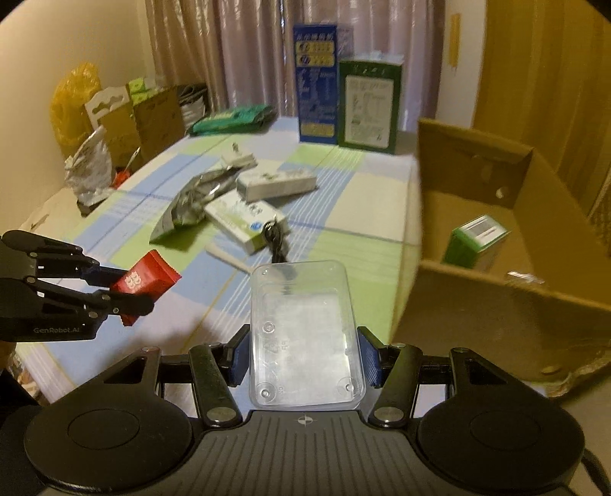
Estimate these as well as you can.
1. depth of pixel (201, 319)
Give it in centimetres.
30.1 centimetres.
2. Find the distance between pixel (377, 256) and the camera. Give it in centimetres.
36.0 centimetres.
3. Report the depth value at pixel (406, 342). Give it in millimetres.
231 millimetres.
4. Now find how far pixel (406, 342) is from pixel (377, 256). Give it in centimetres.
15.1 centimetres.
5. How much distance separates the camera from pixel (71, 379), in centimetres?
23.7 centimetres.
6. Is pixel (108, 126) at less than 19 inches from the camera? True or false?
False.
